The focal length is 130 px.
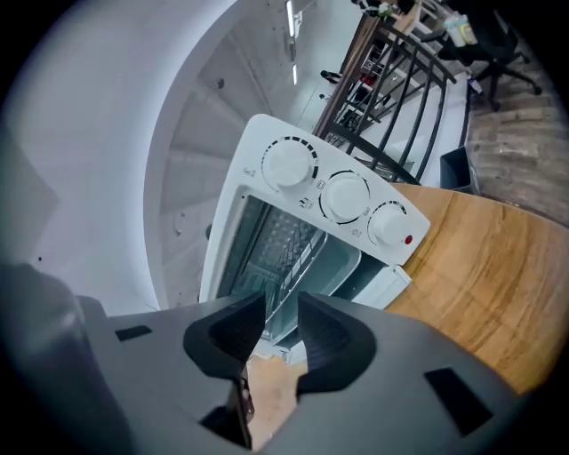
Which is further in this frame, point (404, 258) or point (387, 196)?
point (404, 258)

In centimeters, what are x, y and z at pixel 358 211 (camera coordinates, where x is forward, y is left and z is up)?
(11.9, -7.2, 1.3)

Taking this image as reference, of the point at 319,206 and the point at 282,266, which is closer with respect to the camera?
the point at 319,206

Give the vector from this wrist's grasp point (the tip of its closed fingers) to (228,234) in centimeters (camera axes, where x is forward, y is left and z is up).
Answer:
(4.7, 5.8, 4.3)

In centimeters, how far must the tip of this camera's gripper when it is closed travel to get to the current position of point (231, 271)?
16.4

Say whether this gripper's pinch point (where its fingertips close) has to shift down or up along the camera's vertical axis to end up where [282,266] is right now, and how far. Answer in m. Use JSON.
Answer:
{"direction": "down", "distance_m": 0.091}

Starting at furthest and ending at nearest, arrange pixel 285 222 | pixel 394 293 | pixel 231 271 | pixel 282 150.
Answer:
pixel 285 222
pixel 231 271
pixel 394 293
pixel 282 150

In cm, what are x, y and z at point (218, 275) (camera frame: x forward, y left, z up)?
(18.2, 9.6, -7.3)

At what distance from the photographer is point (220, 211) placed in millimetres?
138

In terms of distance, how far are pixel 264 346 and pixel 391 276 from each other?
32.9 cm

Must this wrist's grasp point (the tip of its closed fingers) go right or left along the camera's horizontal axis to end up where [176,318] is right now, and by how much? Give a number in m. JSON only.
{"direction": "left", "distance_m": 0.049}

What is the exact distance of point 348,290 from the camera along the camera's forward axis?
21.3cm

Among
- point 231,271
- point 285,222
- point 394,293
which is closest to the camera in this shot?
point 394,293

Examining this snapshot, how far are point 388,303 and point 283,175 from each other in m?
0.230

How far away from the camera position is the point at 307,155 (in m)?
0.114

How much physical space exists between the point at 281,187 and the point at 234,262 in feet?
0.559

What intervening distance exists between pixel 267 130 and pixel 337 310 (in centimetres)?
15.2

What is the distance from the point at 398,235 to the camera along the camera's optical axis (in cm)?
12.5

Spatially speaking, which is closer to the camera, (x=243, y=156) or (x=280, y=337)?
(x=243, y=156)

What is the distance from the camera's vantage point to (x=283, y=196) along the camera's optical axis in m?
0.131

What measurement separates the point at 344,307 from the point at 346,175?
4.46 inches

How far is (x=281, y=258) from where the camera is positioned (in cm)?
46.1

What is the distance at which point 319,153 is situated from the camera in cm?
11.5

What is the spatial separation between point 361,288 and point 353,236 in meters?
0.113

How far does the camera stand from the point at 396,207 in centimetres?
12.8

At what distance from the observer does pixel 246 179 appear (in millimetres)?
125

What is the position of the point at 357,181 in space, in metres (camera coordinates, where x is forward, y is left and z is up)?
(0.117, -0.072, 0.043)
